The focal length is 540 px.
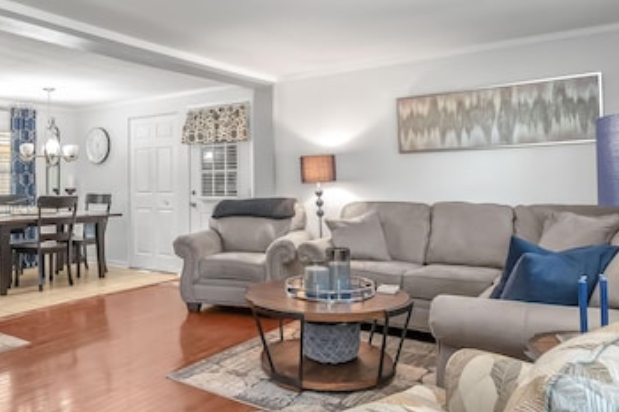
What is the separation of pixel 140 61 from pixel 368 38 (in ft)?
6.15

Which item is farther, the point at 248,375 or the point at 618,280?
the point at 248,375

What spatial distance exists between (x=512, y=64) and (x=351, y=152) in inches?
64.1

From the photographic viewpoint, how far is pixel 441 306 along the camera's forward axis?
2.30 m

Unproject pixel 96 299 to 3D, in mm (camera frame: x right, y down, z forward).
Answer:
(-2076, 906, 5084)

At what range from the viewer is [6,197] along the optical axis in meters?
6.28

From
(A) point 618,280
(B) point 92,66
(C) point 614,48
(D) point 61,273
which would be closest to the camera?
(A) point 618,280

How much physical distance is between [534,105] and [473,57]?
0.68 metres

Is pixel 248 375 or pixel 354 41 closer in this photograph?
pixel 248 375

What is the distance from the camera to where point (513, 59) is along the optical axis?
4.61m

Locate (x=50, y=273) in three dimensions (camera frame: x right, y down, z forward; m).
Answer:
(-2.96, 0.76, 5.92)

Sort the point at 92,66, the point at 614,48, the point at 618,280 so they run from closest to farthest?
the point at 618,280
the point at 614,48
the point at 92,66

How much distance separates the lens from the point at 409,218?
15.4ft

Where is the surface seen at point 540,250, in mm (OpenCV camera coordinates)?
(947, 180, 2326)

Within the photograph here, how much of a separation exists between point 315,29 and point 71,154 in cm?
378

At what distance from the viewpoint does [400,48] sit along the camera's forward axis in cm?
476

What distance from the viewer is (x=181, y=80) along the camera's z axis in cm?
590

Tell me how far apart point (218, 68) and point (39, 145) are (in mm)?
3655

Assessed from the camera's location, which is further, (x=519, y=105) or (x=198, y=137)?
(x=198, y=137)

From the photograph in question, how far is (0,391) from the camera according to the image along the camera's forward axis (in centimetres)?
284

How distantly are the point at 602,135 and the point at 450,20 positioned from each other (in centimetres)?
255

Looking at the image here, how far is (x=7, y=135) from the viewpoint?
6.88m

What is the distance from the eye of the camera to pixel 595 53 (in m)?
4.32
